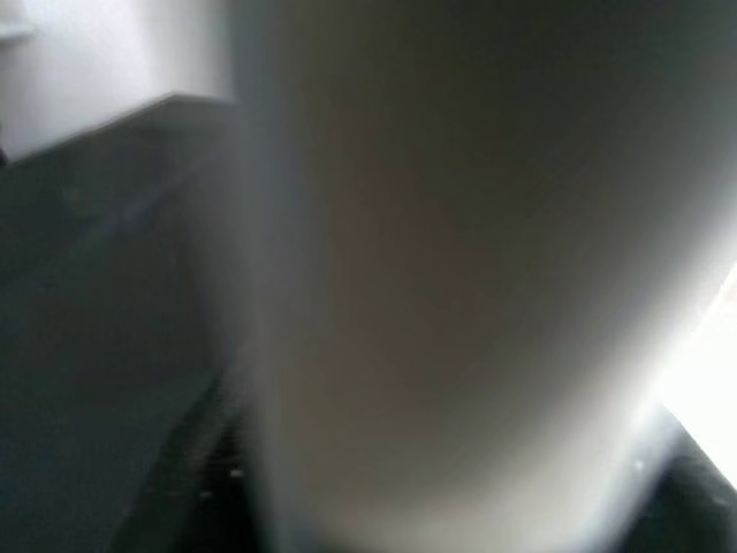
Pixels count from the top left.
In this picture, how far from the camera is pixel column 234, row 430? (Unit: millimetres)
=> 68 mm
Distance from pixel column 696, row 474 to pixel column 546, row 398? (Unit: millimetres)
=> 25 mm
how far apart pixel column 473, row 490 and pixel column 234, row 430
(Unit: millimetres)
=> 36 mm
